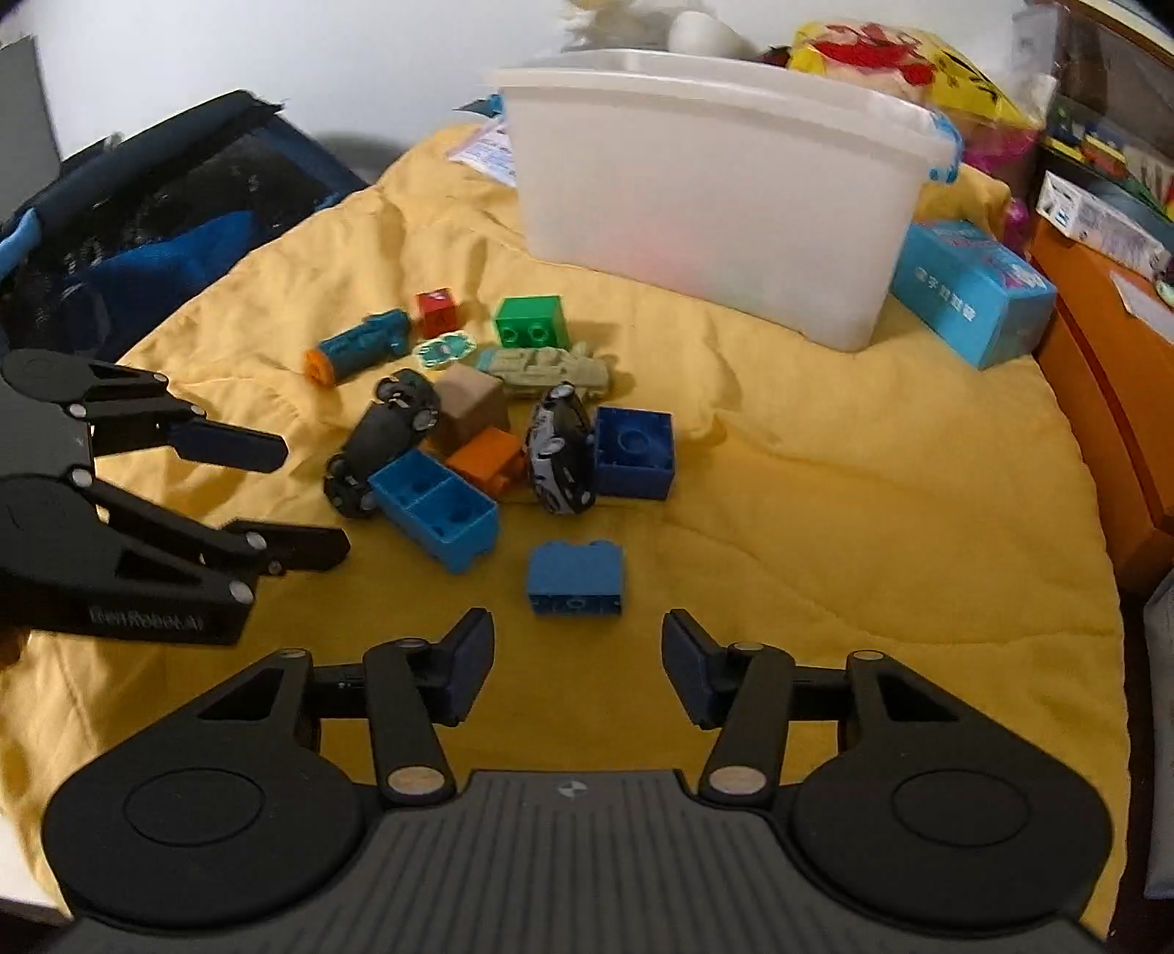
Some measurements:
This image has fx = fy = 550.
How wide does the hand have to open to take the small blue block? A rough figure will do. About 3 cm.
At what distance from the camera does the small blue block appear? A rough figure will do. I'd estimate 18 cm.
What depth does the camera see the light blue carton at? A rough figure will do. 27 cm from the camera.
